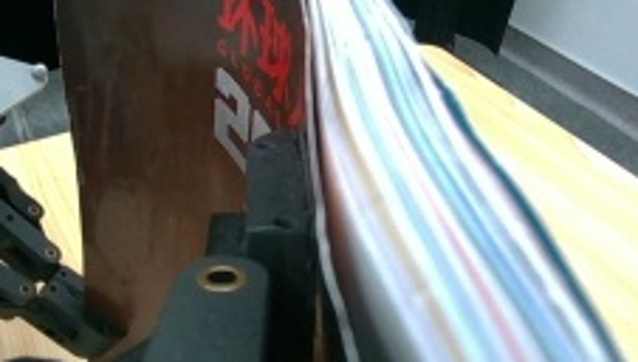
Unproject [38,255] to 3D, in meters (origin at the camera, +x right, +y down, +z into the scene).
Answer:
(-0.122, 0.033, 0.259)

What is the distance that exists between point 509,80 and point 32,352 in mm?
1625

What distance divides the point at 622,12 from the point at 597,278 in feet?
4.399

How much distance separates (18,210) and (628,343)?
33.5 cm

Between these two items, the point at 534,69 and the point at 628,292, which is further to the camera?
the point at 534,69

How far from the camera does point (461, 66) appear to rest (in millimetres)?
606

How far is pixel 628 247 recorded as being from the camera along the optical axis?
43.1cm

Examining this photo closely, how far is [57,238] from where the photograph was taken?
39.8 cm

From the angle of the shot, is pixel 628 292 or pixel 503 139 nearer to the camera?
pixel 628 292

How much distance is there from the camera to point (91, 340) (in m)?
0.256

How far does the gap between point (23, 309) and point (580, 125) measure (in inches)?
61.88

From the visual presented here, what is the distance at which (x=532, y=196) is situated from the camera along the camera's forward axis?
465mm

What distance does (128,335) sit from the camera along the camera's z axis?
244 millimetres

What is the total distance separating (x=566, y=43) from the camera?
1689mm

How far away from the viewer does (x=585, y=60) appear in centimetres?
165.9

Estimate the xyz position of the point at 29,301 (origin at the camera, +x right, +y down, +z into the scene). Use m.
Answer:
(-0.119, 0.049, 0.246)

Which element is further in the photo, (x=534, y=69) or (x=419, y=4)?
(x=534, y=69)
